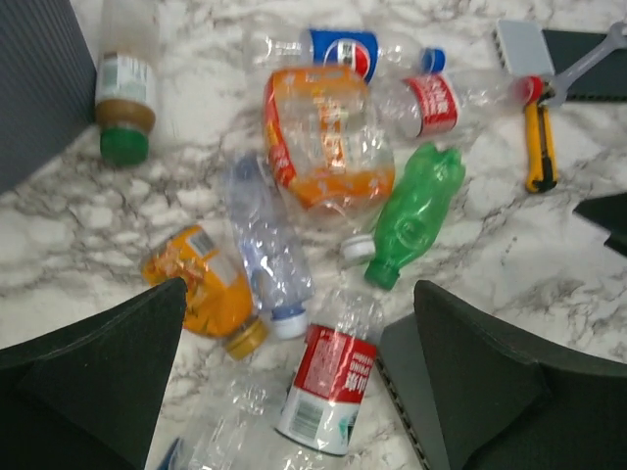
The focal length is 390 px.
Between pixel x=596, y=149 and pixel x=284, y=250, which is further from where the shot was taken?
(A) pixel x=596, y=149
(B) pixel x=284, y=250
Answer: A
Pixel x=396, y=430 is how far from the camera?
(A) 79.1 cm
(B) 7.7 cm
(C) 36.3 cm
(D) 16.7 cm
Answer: C
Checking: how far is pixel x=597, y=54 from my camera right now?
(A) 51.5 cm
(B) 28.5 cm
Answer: A
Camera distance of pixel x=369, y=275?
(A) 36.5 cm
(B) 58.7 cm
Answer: A
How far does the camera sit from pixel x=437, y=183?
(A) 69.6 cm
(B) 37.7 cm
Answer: B
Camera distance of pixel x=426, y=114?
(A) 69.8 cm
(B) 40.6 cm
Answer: B
